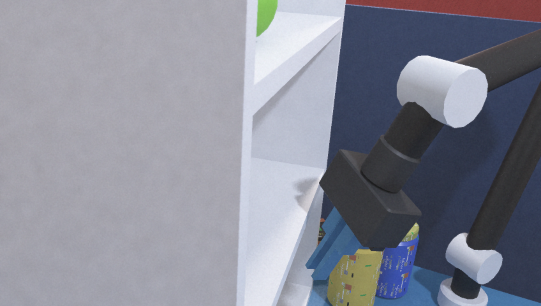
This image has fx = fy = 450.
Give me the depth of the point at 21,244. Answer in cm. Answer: 31.2 centimeters.
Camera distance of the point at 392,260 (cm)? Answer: 75.4 centimeters.
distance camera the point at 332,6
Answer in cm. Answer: 60.5 centimeters.
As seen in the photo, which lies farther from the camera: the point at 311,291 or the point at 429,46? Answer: The point at 429,46.
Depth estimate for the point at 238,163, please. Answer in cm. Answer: 24.4 centimeters.
